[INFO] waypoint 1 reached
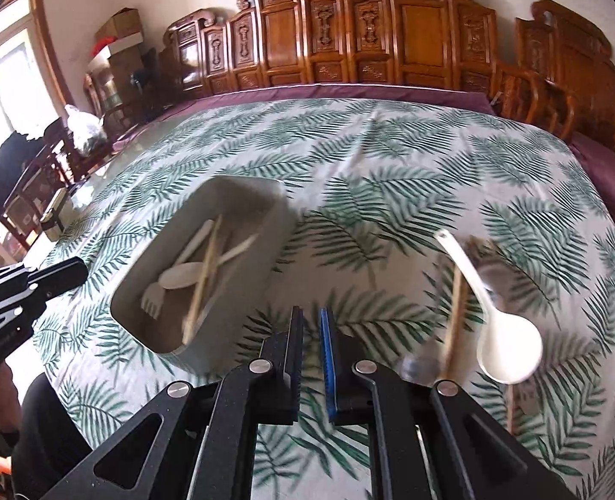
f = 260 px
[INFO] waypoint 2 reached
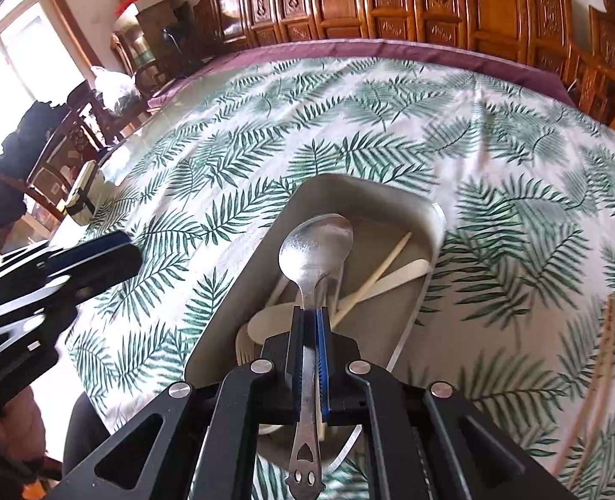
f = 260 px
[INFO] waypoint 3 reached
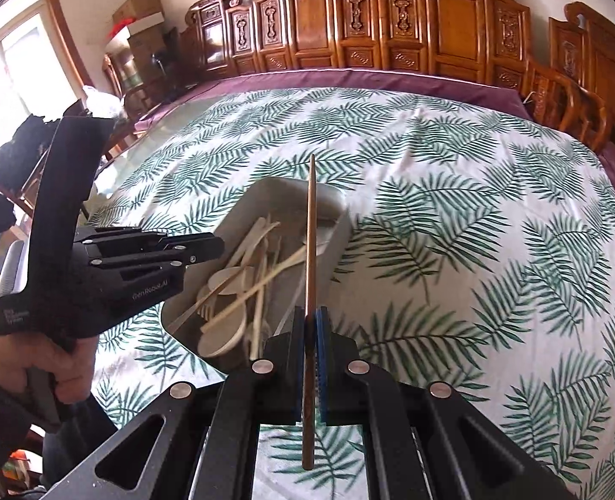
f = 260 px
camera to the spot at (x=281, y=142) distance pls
I'd say 45.4 cm.
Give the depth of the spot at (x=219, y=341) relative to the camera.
That's 22.1 cm.
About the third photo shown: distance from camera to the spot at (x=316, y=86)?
It's about 91.0 cm away.
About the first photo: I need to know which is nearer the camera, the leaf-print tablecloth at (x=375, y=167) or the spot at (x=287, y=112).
The leaf-print tablecloth at (x=375, y=167) is closest.
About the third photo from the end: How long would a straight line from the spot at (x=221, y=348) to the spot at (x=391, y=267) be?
Roughly 17.3 cm in a straight line.
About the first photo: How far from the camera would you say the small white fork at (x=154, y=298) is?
The depth is 24.5 cm.
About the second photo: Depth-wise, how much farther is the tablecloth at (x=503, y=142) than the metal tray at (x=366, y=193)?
The tablecloth at (x=503, y=142) is farther by 4.7 cm.
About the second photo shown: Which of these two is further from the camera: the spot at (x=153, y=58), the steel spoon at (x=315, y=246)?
Looks like the spot at (x=153, y=58).
